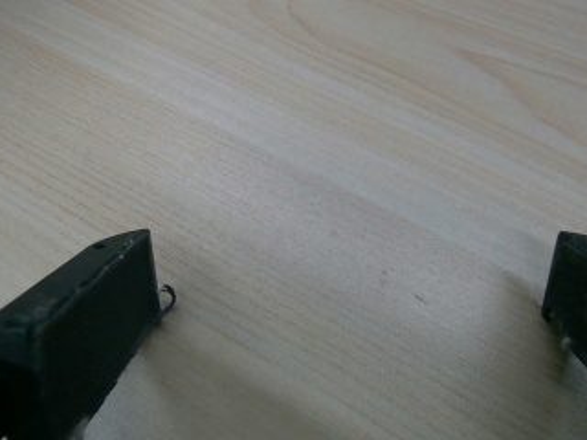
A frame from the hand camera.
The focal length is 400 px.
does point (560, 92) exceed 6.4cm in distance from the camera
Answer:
yes
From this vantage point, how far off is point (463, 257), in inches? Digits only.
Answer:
4.1
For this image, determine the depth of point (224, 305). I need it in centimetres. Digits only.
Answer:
10.1
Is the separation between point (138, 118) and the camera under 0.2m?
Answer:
yes
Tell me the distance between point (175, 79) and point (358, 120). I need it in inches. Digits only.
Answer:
2.5
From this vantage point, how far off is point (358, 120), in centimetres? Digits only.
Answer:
12.5
